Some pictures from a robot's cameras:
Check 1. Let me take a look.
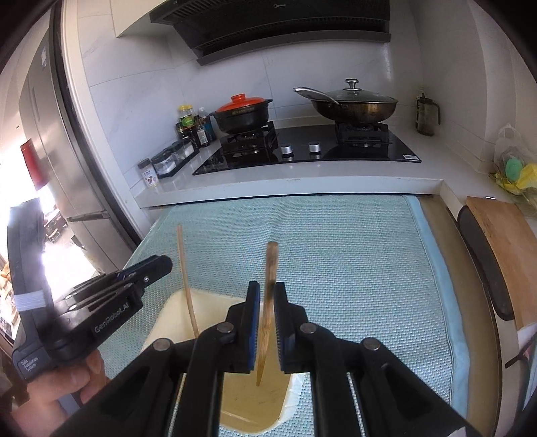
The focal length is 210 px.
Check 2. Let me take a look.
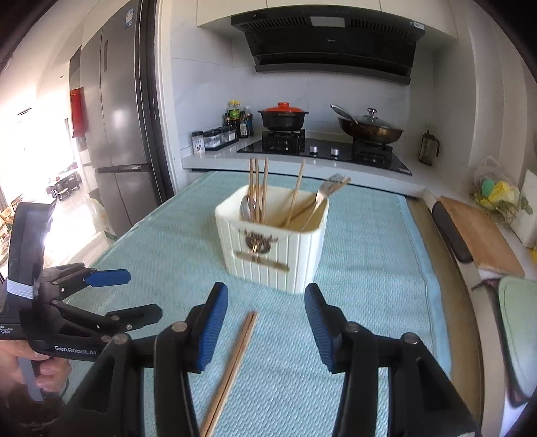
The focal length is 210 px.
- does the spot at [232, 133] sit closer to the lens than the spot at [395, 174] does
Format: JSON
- {"estimate": false}
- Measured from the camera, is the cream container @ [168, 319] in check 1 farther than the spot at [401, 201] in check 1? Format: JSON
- {"estimate": false}
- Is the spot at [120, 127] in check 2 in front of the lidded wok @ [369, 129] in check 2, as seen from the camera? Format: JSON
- {"estimate": false}
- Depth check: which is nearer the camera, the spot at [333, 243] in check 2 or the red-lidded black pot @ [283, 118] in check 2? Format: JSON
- {"estimate": "spot at [333, 243] in check 2"}
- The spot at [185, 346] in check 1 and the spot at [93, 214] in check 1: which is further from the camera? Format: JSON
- {"estimate": "spot at [93, 214] in check 1"}
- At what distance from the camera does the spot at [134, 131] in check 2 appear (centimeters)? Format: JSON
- {"estimate_cm": 79.0}
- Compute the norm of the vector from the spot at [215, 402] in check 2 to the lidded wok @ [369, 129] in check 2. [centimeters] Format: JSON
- {"estimate_cm": 92.9}
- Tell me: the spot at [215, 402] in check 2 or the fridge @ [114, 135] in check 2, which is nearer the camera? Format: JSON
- {"estimate": "spot at [215, 402] in check 2"}
